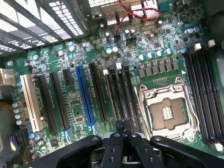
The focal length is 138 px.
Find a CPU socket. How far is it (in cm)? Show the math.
Position in the image: (167, 114)
Edges: (148, 117), (192, 106)
Span in pixels = sqrt((192 - 148)**2 + (117 - 106)**2) = 45 px
Actual span ~ 7.0 cm
Depth = focal length * actual span / span in pixels = 138 * 7.0 / 45 = 21.5 cm
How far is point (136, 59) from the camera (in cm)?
21.1
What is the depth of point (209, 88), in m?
0.20
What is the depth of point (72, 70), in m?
0.21
